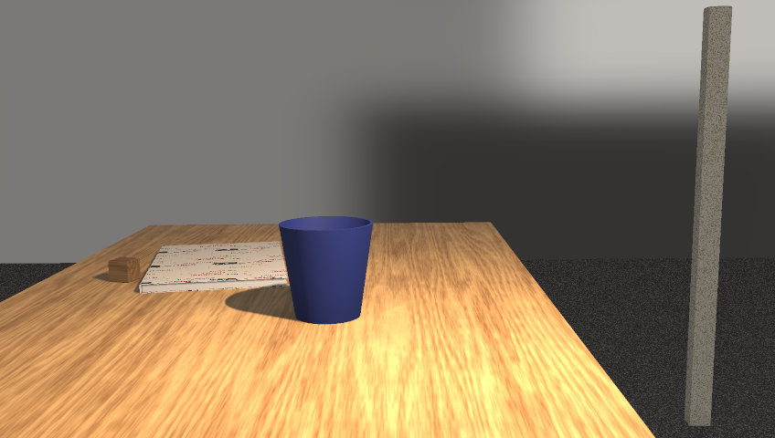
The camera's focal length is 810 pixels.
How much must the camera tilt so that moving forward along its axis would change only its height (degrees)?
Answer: 81
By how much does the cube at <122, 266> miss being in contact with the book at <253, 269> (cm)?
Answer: 1
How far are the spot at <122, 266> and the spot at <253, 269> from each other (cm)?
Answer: 15
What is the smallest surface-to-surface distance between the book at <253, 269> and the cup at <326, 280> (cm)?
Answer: 10
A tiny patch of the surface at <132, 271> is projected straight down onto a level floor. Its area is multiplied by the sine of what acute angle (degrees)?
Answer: 0
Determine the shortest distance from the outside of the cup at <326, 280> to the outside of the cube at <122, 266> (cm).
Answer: 25
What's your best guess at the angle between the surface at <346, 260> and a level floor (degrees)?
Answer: 81
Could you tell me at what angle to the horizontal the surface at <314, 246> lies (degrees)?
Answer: 81
